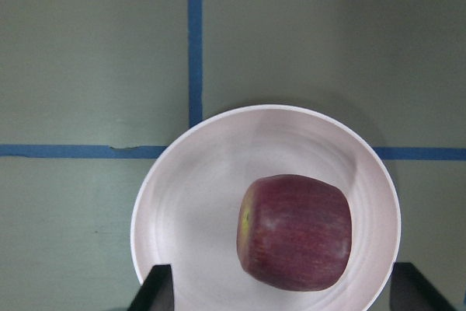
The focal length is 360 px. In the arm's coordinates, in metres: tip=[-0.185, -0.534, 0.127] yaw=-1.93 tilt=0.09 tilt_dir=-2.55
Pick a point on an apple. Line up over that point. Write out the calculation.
Apple: pixel (293, 232)
Spot straight below the gripper: (270, 231)
Gap right in the picture ≈ 0.013 m
Gap up in the picture ≈ 0.000 m
Picture right, in the arm's axes = (cos(yaw), sin(yaw)) = (cos(-1.93), sin(-1.93)) = (-0.352, -0.936)
Picture up, in the arm's axes = (-sin(yaw), cos(yaw)) = (0.936, -0.352)
Move = gap right × picture right + gap up × picture up = 0.013 × (-0.352, -0.936) + 0.000 × (0.936, -0.352) = (-0.005, -0.012) m
Target = tip + move = (-0.185, -0.534) + (-0.005, -0.012) = (-0.190, -0.546) m
Length of the move = √((-0.005)² + (-0.012)²) = 0.013 m
Lined up already (within 0.02 m)? 0.013 < 0.02, so yes
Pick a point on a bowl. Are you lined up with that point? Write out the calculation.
Bowl: pixel (196, 184)
Spot straight below the gripper: (270, 231)
Gap right in the picture ≈ -0.049 m
Gap up in the picture ≈ 0.011 m
Picture right, in the arm's axes = (cos(yaw), sin(yaw)) = (cos(-1.93), sin(-1.93)) = (-0.352, -0.936)
Picture up, in the arm's axes = (-sin(yaw), cos(yaw)) = (0.936, -0.352)
Move = gap right × picture right + gap up × picture up = -0.049 × (-0.352, -0.936) + 0.011 × (0.936, -0.352) = (0.028, 0.042) m
Target = tip + move = (-0.185, -0.534) + (0.028, 0.042) = (-0.157, -0.492) m
Length of the move = √(0.028² + 0.042²) = 0.050 m
Lined up (within 0.02 m)? 0.050 ≥ 0.02, so no
